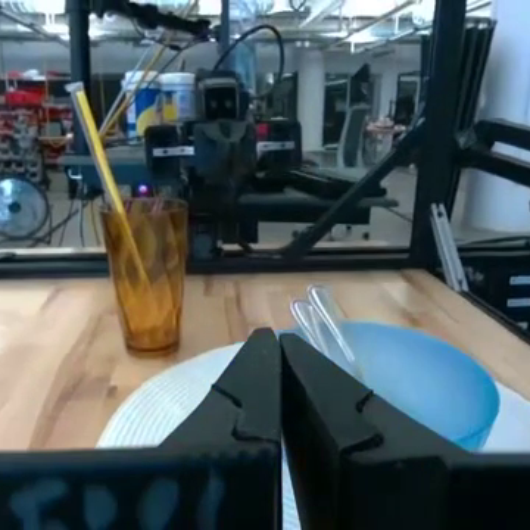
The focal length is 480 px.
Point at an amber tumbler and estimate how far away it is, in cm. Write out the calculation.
Position in the image: (149, 278)
Endpoints: (143, 199), (158, 356)
Size in pixels = √((158 - 143)² + (356 - 199)²) = 158 px
Physical size ≈ 14.4 cm
Distance from the camera = focal length × physical size / size in pixels = 480 × 14.4 / 158 = 43.7 cm
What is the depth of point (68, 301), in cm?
54.0
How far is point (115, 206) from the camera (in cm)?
41.3
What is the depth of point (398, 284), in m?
0.58
